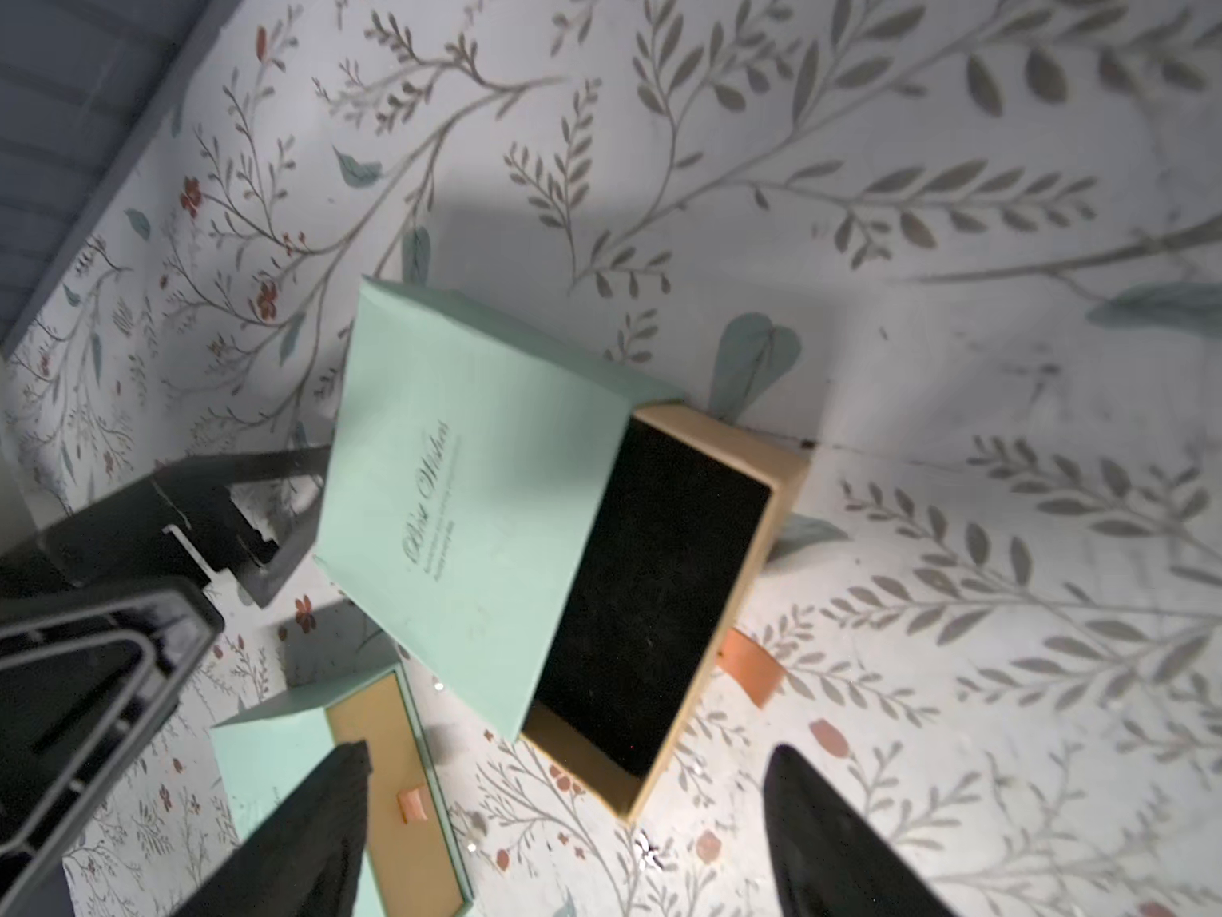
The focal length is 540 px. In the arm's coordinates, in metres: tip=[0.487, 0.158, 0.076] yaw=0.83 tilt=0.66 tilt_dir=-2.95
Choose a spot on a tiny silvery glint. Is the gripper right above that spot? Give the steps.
Tiny silvery glint: pixel (645, 848)
Going straight down, the gripper lands at: (693, 650)
Error right in the picture ~ -0.015 m
Error up in the picture ~ -0.062 m
Picture right, in the arm's axes = (cos(yaw), sin(yaw)) = (cos(0.83), sin(0.83)) = (0.675, 0.738)
Picture up, in the arm's axes = (-sin(yaw), cos(yaw)) = (-0.738, 0.675)
Move = error right * picture right + error up * picture up = -0.015 * (0.675, 0.738) + (-0.062) * (-0.738, 0.675) = (0.036, -0.053) m
Goal = tip + move = (0.487, 0.158) + (0.036, -0.053) = (0.523, 0.105) m
Length of the move = sqrt(0.036**2 + (-0.053)**2) = 0.064 m
Lined up (within 0.02 m)? 0.064 >= 0.02, so no
